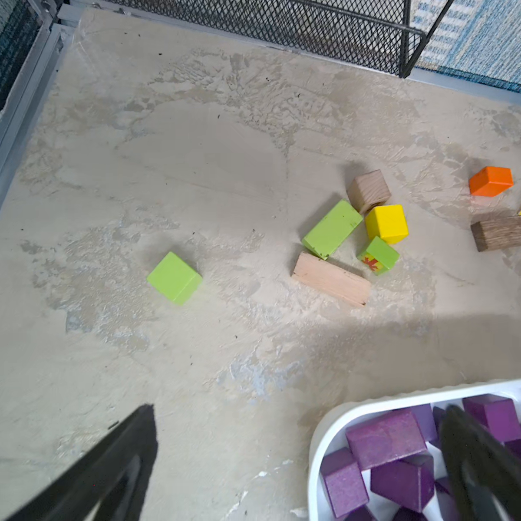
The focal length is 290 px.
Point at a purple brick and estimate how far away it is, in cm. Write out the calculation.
Location: (347, 494)
Edge pixels: (325, 488), (361, 476)
Apparent size = √((361 - 325)² + (488 - 476)²) = 38 px
True size ≈ 3.0 cm
Depth = focal length · true size / apparent size = 290 · 3.0 / 38 = 22.9 cm
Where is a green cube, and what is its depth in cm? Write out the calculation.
Location: (379, 255)
Edge pixels: (367, 246), (391, 267)
Apparent size = √((391 - 367)² + (267 - 246)²) = 32 px
True size ≈ 3.0 cm
Depth = focal length · true size / apparent size = 290 · 3.0 / 32 = 27.2 cm
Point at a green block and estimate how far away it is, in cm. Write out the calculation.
Location: (341, 219)
Edge pixels: (311, 251), (353, 208)
Apparent size = √((353 - 311)² + (251 - 208)²) = 60 px
True size ≈ 6.1 cm
Depth = focal length · true size / apparent size = 290 · 6.1 / 60 = 29.5 cm
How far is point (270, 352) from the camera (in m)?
0.27
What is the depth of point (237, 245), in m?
0.29
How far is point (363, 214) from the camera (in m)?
0.31
